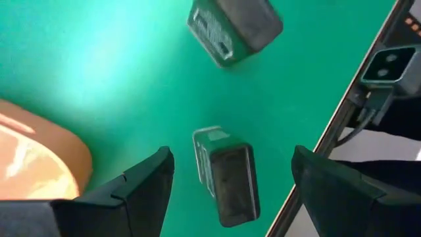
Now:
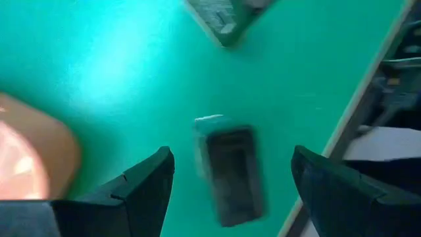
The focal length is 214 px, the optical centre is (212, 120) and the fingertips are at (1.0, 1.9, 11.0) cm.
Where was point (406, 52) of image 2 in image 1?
[378, 75]
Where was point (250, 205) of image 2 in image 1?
[247, 209]
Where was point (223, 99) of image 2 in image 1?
[220, 111]
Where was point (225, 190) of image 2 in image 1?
[226, 197]
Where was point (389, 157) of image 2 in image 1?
[367, 159]
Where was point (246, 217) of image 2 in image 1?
[243, 219]
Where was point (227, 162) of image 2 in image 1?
[228, 174]
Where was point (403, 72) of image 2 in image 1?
[376, 91]
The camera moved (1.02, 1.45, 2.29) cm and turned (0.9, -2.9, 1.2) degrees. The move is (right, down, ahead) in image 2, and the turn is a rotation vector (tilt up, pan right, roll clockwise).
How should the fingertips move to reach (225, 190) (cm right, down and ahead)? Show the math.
In image 1: (226, 197)
Lens distortion: small
Without the rotation = (226, 197) rotated by (-0.9, 2.9, -1.2) degrees = (239, 201)
Disparity in x = 239 - 225 = 14 px
Pixels from centre = 239 - 212 = 27 px
Depth = (focal length * move right - pixels from centre * move ahead) / disparity = (214 * 1.02 - 27 * 2.29) / 14 = (218.28 - 61.83) / 14 = 156.45 / 14 = 11.2 cm
Right of the camera = (x - centre x) * depth / focal length = (225 - 212) * 11.2 / 214 = 0.7 cm
Down from the camera = (y - centre y) * depth / focal length = (190 - 120) * 11.2 / 214 = 3.7 cm
From the fingertips = (right, down, depth) - fingertips = (0.7, 3.7, 11.2) - (1.0, 1.9, 11.0) = (-0.3, 1.8, 0.2) cm
Is that point where the fingertips would close? maybe
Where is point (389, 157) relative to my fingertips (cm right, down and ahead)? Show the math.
In image 1: (367, 159)
Lens distortion: small
Without the rotation = (367, 159) rotated by (-0.9, 2.9, -1.2) degrees = (386, 161)
Disparity in y = 161 - 157 = 4 px, too small to triangulate
Estimated depth: about 23.0 cm
Right of the camera: about 19.3 cm
Down from the camera: about 4.0 cm
From the fingertips = (right, down, depth) - fingertips = (19.3, 4.0, 23.0) - (1.0, 1.9, 11.0) = (18.3, 2.1, 12.0) cm
Is that point where the fingertips would close? no
